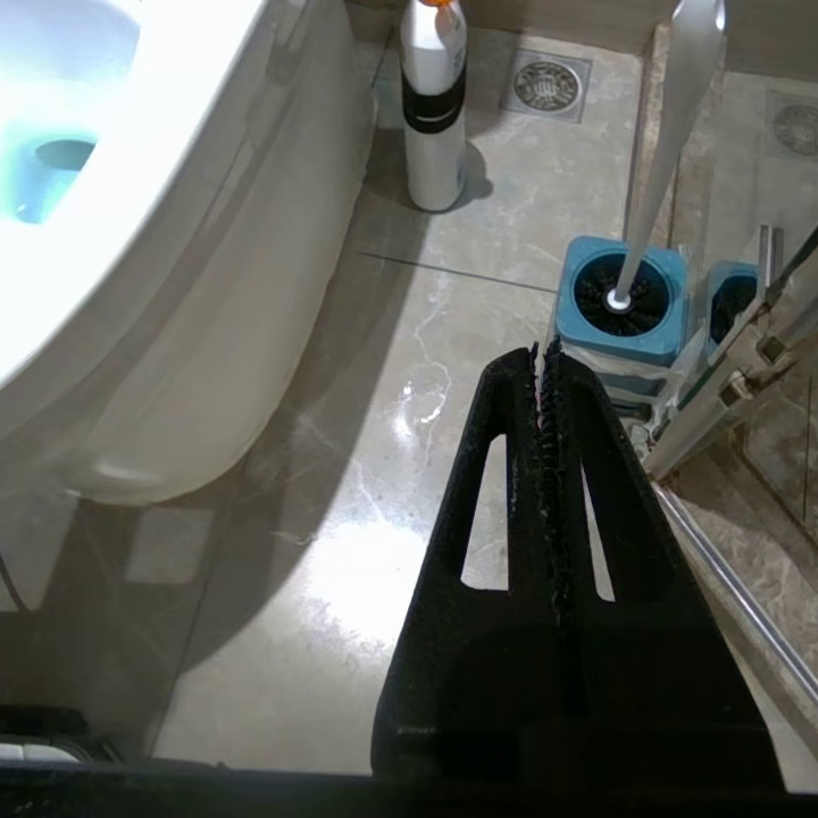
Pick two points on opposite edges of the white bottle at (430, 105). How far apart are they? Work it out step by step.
Real size ≈ 5.6 cm
Edges: (402, 105), (462, 105)
Apparent size = 462 − 402 = 60 px
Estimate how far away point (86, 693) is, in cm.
63.9
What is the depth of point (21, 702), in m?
0.634
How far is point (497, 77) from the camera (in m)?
0.905
